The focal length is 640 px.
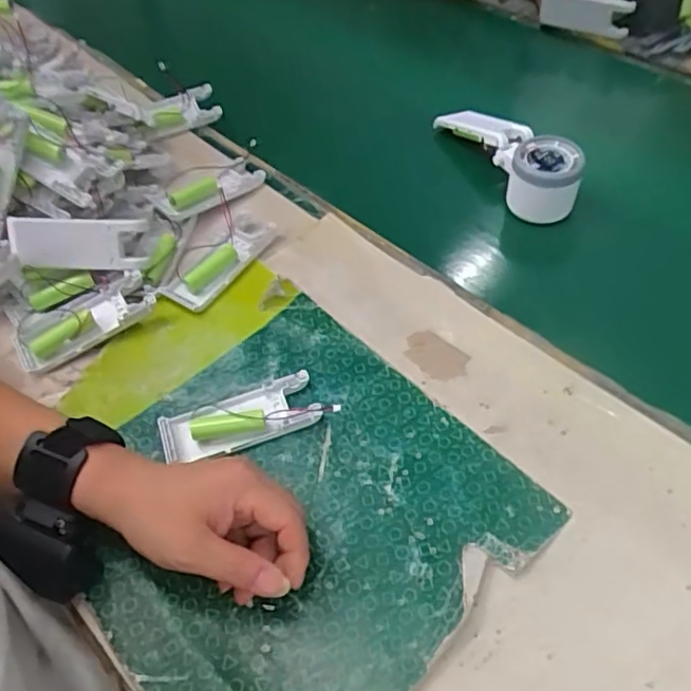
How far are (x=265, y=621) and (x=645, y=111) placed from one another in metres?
0.744

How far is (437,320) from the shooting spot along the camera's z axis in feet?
1.592

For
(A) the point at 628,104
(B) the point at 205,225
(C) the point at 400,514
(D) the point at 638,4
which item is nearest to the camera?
(C) the point at 400,514

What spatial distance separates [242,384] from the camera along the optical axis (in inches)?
18.20

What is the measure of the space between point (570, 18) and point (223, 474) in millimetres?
721

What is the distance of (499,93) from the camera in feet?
3.122

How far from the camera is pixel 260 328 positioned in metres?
0.490

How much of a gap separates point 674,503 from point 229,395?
29.7cm

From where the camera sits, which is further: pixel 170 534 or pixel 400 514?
pixel 400 514

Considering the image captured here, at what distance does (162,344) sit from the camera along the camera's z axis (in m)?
0.492

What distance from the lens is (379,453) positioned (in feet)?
1.382

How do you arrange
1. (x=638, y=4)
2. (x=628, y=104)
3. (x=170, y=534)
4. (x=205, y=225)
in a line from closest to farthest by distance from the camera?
(x=170, y=534), (x=205, y=225), (x=638, y=4), (x=628, y=104)

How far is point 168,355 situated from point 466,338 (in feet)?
0.739

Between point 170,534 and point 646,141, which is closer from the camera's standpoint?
point 170,534

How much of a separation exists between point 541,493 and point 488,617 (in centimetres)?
8.5

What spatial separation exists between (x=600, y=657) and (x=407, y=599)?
105mm

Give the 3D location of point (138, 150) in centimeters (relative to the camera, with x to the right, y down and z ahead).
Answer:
(-19.6, -18.5, 60.6)

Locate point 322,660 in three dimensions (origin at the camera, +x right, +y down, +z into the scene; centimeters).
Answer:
(-1.2, 17.0, 34.4)

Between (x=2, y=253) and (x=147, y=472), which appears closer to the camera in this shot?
(x=147, y=472)

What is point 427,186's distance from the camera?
4.988 feet

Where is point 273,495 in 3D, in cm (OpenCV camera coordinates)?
(-3.9, 8.1, 34.5)

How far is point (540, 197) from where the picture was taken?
0.549 metres

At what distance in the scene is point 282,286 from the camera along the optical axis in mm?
500
